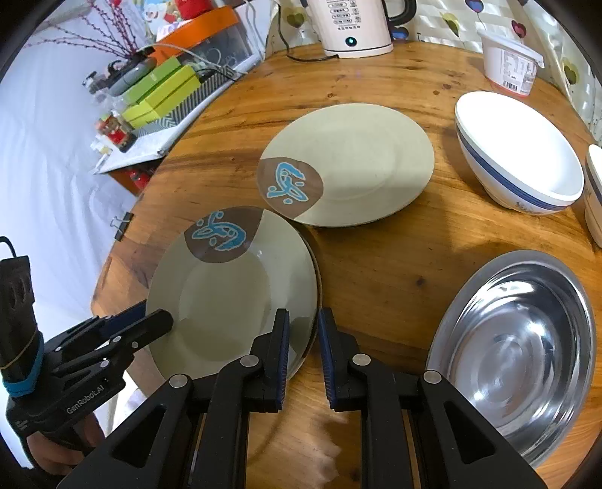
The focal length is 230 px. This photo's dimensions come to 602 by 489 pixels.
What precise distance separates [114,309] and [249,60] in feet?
2.36

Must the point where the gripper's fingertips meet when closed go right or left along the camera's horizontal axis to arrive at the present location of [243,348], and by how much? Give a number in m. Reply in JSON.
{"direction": "left", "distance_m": 0.039}

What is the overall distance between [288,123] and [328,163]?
11.0 centimetres

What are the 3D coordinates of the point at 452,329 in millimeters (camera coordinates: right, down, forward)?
(67, 33, 82)

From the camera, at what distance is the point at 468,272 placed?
0.403 feet

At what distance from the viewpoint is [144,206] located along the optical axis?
0.29 metres

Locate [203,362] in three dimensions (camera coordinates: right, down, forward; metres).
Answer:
(-0.070, 0.078, 0.145)

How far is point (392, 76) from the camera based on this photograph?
241 millimetres

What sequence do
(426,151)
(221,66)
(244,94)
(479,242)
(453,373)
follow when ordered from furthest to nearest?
(221,66) > (244,94) > (426,151) > (479,242) > (453,373)

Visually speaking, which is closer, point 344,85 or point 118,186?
point 344,85

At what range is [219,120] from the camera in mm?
320

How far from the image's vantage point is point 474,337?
100mm

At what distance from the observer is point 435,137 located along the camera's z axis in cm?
17.4

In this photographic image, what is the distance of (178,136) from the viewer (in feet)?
1.35

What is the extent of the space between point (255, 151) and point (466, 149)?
0.21 meters

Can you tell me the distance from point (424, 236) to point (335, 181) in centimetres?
8.0

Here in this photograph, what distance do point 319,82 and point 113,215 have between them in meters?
1.10

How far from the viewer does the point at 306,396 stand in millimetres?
126

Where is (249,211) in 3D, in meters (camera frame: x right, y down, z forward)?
(-0.039, -0.034, 0.171)

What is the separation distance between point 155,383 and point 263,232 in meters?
0.18

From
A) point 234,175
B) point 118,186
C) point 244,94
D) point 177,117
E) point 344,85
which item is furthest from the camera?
point 118,186

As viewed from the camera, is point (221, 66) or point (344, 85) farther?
point (221, 66)

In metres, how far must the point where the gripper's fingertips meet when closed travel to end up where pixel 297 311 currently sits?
0.007

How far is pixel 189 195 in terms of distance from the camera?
25.0 cm

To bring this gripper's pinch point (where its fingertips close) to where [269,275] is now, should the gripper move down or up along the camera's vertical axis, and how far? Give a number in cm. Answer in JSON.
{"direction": "up", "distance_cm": 2.3}

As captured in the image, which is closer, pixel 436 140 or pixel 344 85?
pixel 436 140

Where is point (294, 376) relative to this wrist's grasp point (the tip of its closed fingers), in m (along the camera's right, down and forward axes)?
(-0.005, 0.041, 0.004)
